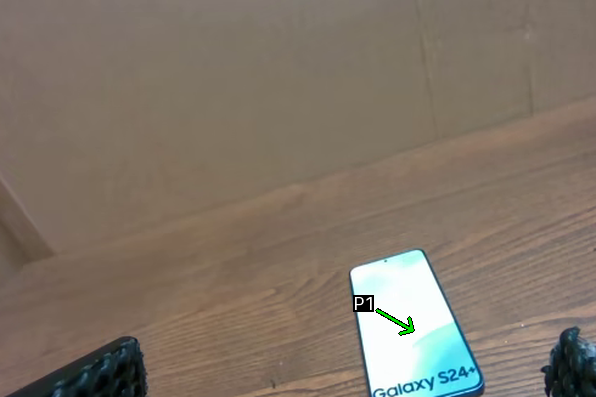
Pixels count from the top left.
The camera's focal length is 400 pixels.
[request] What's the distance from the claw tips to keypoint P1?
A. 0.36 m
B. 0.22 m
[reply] B
